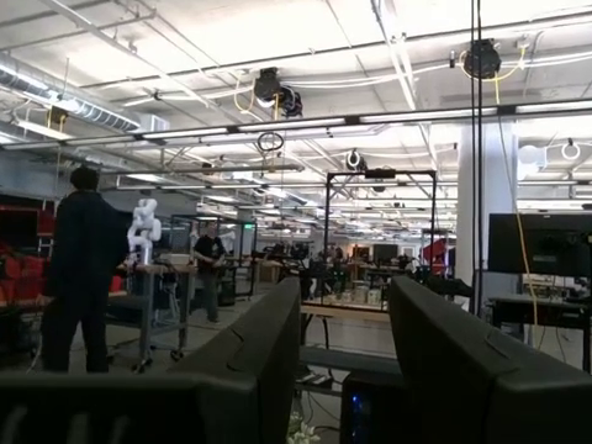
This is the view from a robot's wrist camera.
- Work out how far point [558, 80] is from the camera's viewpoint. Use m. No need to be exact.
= 3.5
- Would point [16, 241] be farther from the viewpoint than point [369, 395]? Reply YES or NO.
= YES.
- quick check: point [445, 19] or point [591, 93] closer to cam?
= point [445, 19]
